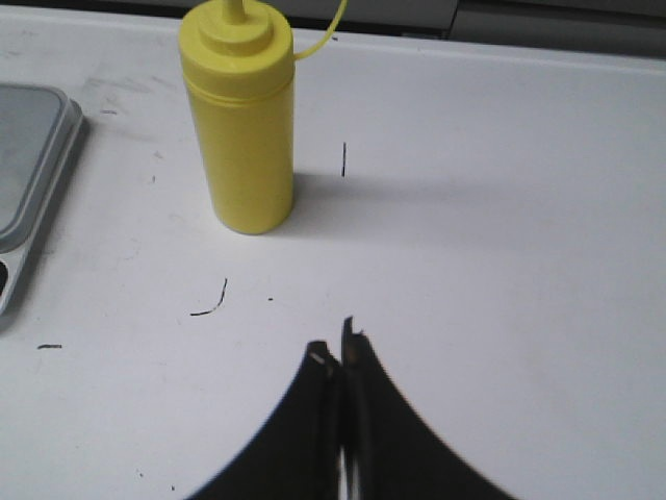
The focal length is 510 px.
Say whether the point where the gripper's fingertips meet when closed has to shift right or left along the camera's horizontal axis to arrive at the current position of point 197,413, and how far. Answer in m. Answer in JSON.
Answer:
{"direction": "left", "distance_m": 0.088}

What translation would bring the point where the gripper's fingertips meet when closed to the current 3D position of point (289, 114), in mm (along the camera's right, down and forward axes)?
(-28, -108, 197)

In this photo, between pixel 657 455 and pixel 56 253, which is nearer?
pixel 657 455

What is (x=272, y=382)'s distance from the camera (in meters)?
0.342

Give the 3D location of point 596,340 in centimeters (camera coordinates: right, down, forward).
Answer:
(19.2, 7.4, 37.3)

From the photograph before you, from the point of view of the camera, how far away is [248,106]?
28.1cm

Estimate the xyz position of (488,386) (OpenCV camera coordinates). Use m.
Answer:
(0.108, 0.101, 0.350)

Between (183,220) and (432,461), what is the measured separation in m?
0.359

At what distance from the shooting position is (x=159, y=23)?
1.679 ft

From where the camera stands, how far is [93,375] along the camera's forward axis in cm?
33.5

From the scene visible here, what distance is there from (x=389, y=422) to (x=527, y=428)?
0.301m

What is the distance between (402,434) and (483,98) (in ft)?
1.537

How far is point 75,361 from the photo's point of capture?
0.339 meters

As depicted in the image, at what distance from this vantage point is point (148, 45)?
0.496m

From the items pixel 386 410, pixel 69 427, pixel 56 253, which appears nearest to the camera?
pixel 386 410

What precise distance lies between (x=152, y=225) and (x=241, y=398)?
152 mm

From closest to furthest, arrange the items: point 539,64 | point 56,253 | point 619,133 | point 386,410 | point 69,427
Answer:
point 386,410, point 69,427, point 56,253, point 619,133, point 539,64

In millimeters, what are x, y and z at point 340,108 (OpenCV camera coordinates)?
(10, -119, 473)

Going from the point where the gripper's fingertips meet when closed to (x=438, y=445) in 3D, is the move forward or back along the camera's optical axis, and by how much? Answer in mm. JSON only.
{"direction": "back", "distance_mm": 44}

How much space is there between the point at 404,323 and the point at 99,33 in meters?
0.398

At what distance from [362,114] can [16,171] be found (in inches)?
11.08

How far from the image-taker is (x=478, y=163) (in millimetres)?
452

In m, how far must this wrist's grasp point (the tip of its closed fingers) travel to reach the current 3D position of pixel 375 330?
0.253

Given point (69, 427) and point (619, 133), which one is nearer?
point (69, 427)

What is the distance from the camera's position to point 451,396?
1.132 ft

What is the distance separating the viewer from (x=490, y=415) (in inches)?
13.41

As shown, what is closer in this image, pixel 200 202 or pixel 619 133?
pixel 200 202
